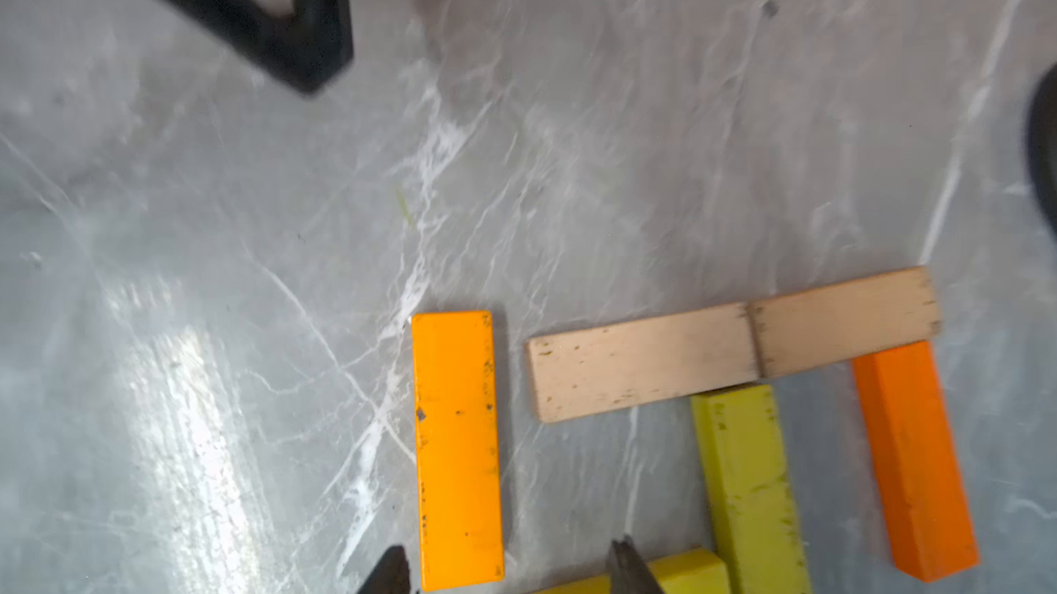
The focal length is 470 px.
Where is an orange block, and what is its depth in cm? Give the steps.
Pixel: (459, 449)
Endpoints: (416, 452), (498, 448)
Span in the image = sqrt((498 - 416)^2 + (452 - 448)^2) = 82 px
True span ≈ 2.9 cm
Depth = focal length * true span / span in the image = 470 * 2.9 / 82 = 16.6 cm
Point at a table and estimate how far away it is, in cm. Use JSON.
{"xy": [152, 332], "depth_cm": 16.2}
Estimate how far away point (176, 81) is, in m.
0.171
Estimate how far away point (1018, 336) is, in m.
0.229
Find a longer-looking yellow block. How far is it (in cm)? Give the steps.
Pixel: (752, 511)
Endpoints: (712, 525), (796, 509)
Span in the image = sqrt((796 - 712)^2 + (525 - 509)^2) = 86 px
True span ≈ 3.3 cm
Depth = focal length * true span / span in the image = 470 * 3.3 / 86 = 18.0 cm
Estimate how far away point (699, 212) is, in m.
0.204
